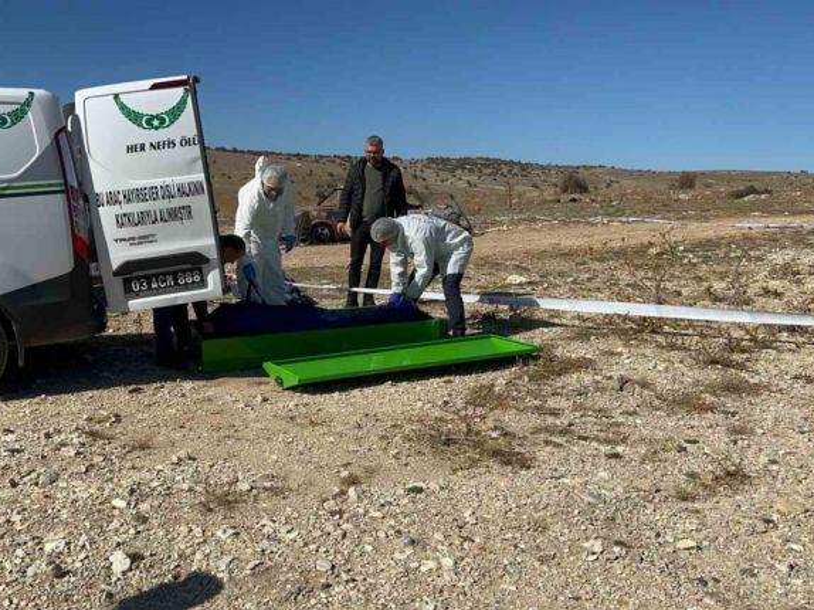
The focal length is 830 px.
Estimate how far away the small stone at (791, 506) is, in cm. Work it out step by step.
Edges: (774, 502), (804, 511)
Actual size ≈ 14.9 cm
Size in pixels = √((804 − 774)² + (511 − 502)²) = 31 px
Depth = focal length × actual size ÷ size in pixels = 830 × 14.9 ÷ 31 = 398.9 cm
